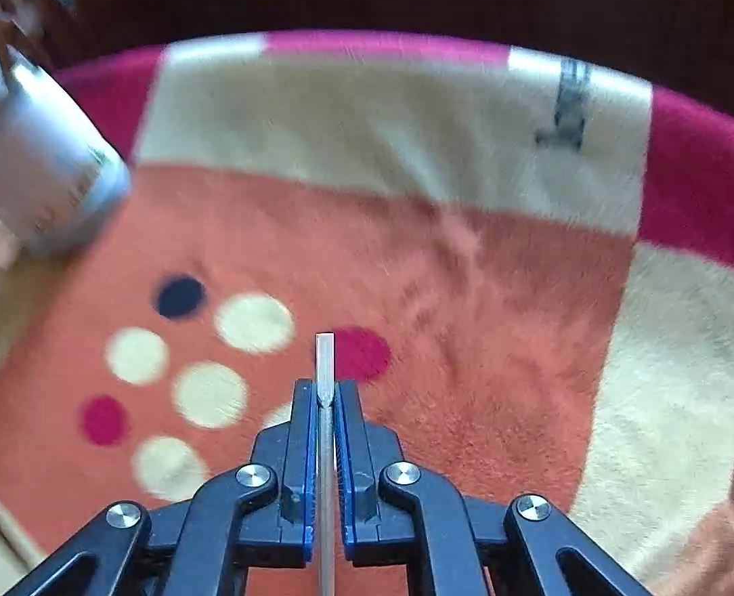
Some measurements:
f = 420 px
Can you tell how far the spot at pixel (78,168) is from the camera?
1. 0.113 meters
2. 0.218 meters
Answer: 2
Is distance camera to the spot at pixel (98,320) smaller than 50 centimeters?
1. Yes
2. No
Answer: 1
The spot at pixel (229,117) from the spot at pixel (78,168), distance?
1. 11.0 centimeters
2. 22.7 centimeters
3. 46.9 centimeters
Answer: 1
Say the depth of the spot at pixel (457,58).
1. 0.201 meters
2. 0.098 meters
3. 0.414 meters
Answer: 1
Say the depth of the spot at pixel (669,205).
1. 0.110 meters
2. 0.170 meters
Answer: 2
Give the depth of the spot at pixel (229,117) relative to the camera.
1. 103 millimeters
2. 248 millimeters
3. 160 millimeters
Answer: 2
